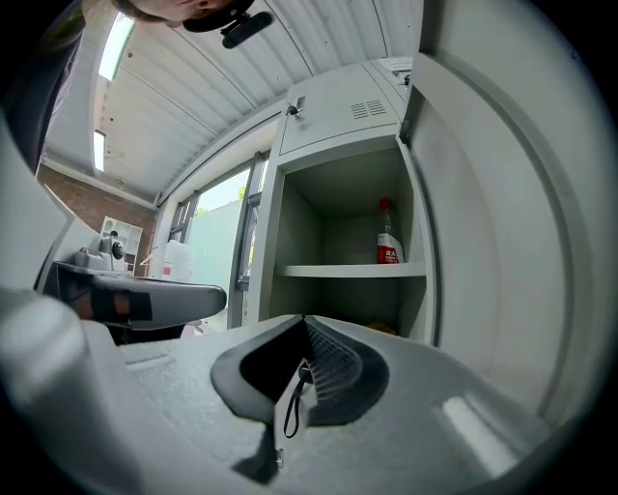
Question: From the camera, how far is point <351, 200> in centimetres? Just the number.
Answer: 45.4

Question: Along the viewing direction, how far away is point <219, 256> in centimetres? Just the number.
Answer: 152.1

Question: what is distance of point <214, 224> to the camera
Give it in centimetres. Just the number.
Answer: 172.0

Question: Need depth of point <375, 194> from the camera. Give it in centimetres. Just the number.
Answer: 40.9

